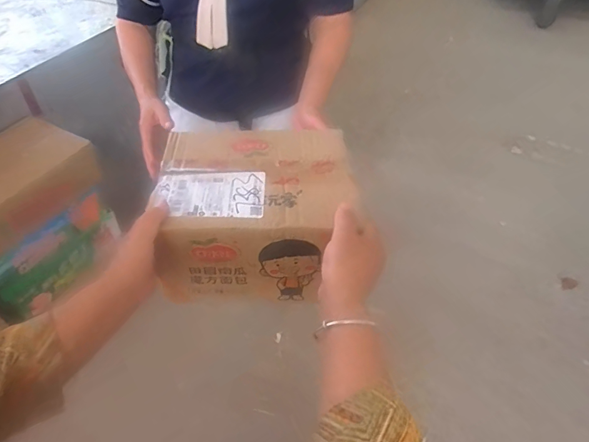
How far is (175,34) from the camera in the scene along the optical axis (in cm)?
85.8

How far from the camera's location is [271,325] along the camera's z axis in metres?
1.451

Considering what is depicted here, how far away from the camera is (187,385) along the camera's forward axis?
133.2 centimetres

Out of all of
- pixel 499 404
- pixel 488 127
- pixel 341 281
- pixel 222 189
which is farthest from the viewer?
pixel 488 127

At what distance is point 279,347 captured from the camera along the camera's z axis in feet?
4.646

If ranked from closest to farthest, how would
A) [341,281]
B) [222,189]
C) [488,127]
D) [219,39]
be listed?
[341,281] → [222,189] → [219,39] → [488,127]

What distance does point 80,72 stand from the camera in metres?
1.425

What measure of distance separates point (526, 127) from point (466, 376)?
1.535 metres

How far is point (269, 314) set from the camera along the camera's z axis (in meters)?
1.468

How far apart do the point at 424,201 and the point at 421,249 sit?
12.01 inches

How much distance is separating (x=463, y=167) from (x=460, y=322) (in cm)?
100.7

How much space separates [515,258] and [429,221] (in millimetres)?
353

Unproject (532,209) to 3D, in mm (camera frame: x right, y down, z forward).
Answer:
(1059, -54, 1969)

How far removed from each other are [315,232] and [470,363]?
45.90 inches

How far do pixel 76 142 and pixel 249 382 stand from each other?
945 millimetres

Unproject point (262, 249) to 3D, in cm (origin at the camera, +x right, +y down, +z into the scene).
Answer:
(-3.9, 3.3, 47.5)

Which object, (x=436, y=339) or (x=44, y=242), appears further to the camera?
(x=436, y=339)

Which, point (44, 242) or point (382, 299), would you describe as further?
point (382, 299)

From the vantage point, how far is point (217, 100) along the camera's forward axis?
88.3 cm

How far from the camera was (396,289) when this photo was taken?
1494 mm

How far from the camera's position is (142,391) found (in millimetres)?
1304

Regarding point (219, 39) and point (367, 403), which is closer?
point (367, 403)

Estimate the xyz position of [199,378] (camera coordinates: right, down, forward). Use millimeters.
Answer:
(-329, 539, 1351)
